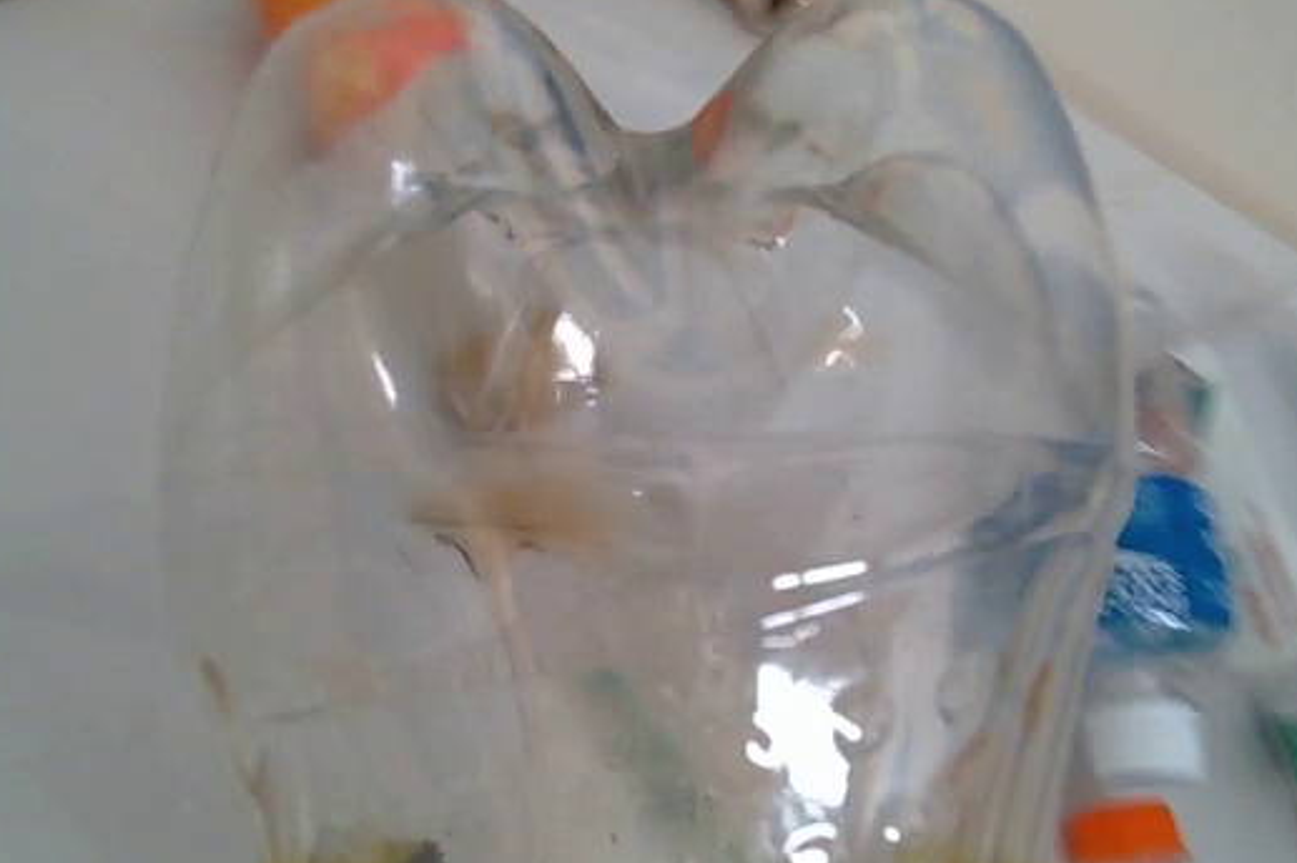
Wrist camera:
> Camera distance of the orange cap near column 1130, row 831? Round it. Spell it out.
Eleven inches.
